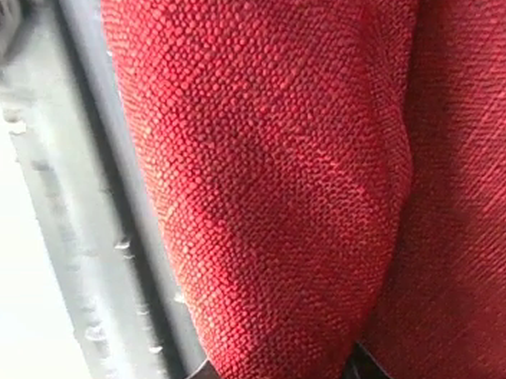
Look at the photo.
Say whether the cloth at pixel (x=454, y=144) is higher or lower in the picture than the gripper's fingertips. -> higher
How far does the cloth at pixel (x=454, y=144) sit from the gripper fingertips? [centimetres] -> 6.7 cm
